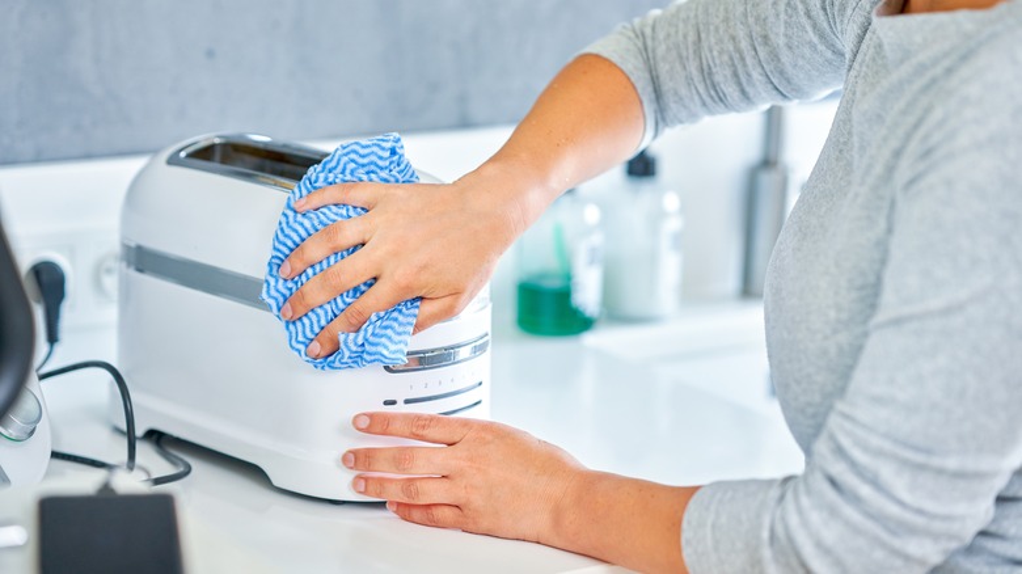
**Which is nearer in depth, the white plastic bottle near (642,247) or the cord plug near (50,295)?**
the cord plug

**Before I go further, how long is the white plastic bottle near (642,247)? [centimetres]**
16.6 centimetres

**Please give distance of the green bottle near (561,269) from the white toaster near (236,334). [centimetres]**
52.0 centimetres

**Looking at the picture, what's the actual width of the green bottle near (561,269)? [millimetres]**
80 millimetres

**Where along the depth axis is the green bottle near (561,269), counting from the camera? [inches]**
75.5 inches

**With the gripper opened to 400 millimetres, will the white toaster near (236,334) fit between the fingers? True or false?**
true

